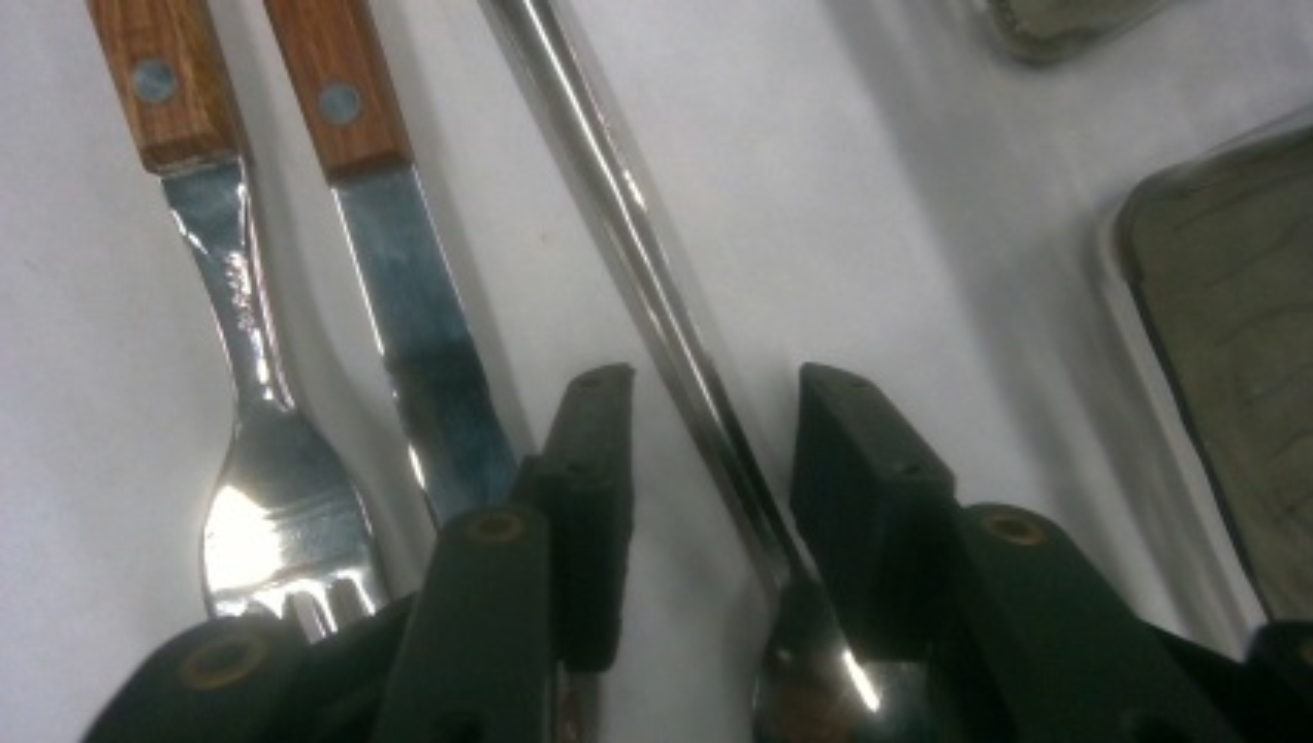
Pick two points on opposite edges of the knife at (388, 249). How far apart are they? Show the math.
Real size ≈ 1.3 cm
Edges: (356, 260), (436, 235)
Size in the image = √((436 - 356)² + (260 - 235)²) = 84 px
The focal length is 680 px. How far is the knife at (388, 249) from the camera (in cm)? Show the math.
Depth = focal length × real size / size in the image = 680 × 1.3 / 84 = 10.5 cm
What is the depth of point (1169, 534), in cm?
11.5
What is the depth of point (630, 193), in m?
0.11
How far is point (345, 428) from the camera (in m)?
0.11
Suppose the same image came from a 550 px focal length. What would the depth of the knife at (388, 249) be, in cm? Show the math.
Depth = focal length × real size / size in the image = 550 × 1.3 / 84 = 8.5 cm
